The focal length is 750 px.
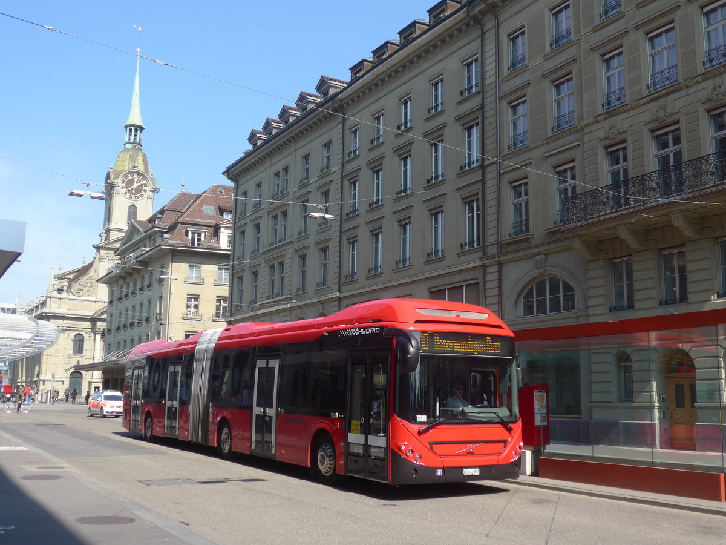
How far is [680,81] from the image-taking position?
2133 centimetres

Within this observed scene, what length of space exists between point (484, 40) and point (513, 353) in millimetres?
19555

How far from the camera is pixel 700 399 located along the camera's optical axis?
41.9ft

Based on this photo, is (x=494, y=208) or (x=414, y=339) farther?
(x=494, y=208)

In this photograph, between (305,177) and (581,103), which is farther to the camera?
(305,177)

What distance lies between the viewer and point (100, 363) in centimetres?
6838

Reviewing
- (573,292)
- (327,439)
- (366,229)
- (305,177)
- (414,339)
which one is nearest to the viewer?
(414,339)

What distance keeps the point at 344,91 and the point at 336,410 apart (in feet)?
88.4

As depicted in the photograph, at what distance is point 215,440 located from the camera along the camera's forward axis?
765 inches

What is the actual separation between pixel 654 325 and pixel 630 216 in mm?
8233

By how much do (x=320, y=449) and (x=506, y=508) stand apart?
4215 mm

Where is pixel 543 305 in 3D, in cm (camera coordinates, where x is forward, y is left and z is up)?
(2569, -621, -113)

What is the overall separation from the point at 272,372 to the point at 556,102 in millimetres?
15260

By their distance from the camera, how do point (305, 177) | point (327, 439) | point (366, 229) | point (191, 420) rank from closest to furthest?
point (327, 439)
point (191, 420)
point (366, 229)
point (305, 177)

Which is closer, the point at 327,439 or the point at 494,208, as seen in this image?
the point at 327,439

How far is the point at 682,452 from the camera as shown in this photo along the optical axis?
42.4 ft

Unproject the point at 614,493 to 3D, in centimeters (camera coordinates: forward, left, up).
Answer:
(1284, -433, -380)

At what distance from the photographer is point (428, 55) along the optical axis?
107 ft

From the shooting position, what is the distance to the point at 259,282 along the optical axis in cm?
4622

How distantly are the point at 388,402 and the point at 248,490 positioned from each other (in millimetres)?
2936

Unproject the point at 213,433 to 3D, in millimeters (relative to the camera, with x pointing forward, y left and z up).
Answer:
(19500, 3892, -4191)

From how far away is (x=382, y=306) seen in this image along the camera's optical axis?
43.0ft

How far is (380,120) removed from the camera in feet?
118
